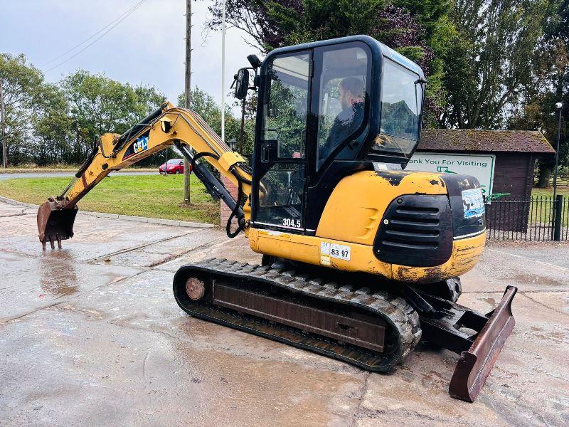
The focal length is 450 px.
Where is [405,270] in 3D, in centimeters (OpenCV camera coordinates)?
(102, 47, 379)

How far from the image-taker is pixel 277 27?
1583cm

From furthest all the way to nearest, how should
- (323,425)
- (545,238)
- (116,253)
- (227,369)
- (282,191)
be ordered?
1. (545,238)
2. (116,253)
3. (282,191)
4. (227,369)
5. (323,425)

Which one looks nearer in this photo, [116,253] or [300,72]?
[300,72]

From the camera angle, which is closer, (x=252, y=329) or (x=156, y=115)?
(x=252, y=329)

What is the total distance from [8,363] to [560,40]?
1412 inches

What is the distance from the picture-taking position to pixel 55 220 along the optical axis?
8.23m

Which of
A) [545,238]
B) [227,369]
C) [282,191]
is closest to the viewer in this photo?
[227,369]

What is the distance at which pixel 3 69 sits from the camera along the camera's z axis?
3828cm

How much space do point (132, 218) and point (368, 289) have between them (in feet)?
30.5

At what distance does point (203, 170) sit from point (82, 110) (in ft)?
157

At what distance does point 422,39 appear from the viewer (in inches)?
656

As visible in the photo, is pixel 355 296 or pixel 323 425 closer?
pixel 323 425

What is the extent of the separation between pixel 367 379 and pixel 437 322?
92 cm

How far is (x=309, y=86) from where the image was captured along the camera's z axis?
4.30 m

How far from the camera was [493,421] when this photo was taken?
10.6 feet

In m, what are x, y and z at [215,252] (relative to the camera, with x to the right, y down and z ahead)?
(-1.29, 0.74, 8.47)

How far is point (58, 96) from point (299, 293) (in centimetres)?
4579

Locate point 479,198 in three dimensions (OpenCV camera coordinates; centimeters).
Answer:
(184, -14, 427)

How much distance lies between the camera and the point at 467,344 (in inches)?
156

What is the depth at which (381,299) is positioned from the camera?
3945 millimetres

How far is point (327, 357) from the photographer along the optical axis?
13.6 ft

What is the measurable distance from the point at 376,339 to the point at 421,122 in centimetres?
248
